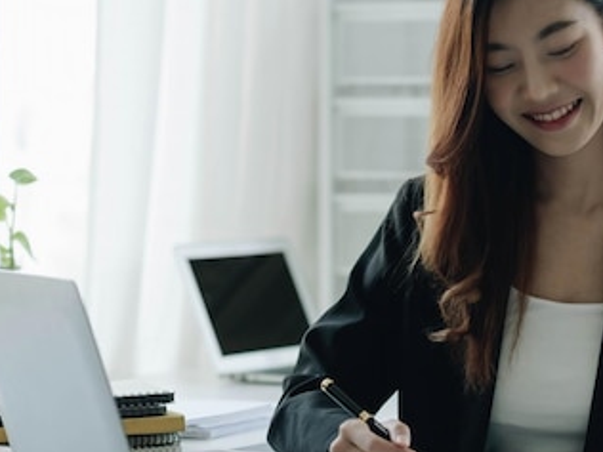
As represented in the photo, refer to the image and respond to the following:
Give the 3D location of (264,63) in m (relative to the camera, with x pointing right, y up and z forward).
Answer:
(-0.09, 0.38, 3.92)

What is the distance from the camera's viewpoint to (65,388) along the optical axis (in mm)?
1719

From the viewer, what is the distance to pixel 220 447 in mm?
2154

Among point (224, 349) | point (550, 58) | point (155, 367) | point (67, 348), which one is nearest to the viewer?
point (67, 348)

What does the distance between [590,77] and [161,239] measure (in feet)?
6.36

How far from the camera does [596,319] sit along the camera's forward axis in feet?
7.10

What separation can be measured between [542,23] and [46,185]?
222 centimetres

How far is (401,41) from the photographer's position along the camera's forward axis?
390cm

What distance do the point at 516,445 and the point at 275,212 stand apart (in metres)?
1.82

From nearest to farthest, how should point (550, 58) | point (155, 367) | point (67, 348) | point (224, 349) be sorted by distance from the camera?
point (67, 348)
point (550, 58)
point (224, 349)
point (155, 367)

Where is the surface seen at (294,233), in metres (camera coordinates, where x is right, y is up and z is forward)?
(-0.02, -0.02, 3.96)

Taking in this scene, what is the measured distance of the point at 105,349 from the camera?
3931 millimetres

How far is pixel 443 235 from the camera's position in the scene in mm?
2258

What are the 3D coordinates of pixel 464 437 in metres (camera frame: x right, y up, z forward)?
(0.22, -0.28, 2.18)

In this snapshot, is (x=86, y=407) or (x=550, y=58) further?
(x=550, y=58)

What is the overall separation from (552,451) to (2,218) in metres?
1.33

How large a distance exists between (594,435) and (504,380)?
15 cm

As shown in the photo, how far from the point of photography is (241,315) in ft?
11.1

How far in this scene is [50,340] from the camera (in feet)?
5.63

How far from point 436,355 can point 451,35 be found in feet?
1.42

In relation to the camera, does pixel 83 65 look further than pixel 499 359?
Yes

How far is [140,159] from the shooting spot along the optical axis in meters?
3.94
